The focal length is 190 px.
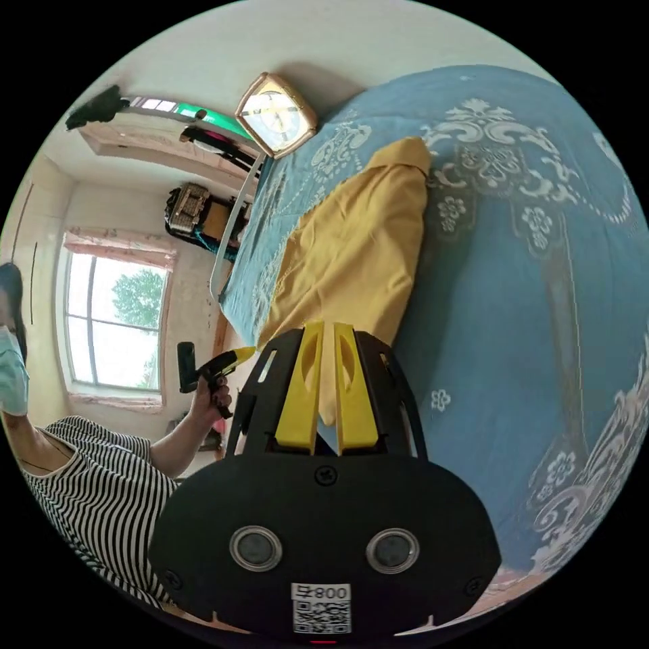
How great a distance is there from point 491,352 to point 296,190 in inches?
28.43

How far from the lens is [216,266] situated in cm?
92.2

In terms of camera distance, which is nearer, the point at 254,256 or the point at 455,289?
the point at 455,289

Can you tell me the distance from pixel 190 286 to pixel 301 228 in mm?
3170

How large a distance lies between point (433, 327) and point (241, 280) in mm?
848

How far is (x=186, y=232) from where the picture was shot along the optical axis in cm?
181.1

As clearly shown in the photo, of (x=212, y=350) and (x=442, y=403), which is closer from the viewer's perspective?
(x=442, y=403)

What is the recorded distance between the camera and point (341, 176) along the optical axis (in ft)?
1.303

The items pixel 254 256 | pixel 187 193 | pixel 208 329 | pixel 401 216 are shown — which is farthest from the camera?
pixel 208 329

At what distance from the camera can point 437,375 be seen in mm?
202

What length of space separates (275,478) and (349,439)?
0.095ft

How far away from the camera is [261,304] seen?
61.0 centimetres

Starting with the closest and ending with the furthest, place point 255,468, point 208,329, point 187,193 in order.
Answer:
point 255,468 < point 187,193 < point 208,329

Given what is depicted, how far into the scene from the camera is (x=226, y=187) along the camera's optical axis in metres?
1.599

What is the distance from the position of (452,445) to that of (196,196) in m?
2.772

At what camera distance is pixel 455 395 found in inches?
7.15

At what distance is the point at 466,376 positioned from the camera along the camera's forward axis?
0.577 ft

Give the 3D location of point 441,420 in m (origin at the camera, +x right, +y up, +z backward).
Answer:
(0.138, -0.109, -0.186)

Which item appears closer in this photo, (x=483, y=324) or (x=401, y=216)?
(x=483, y=324)

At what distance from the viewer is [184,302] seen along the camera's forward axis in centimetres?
266.7

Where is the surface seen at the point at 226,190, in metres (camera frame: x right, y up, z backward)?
(-1.175, 1.618, -1.681)

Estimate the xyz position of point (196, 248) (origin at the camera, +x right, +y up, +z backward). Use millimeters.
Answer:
(-2106, 1301, -2460)

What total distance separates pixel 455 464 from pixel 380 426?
20.4 centimetres
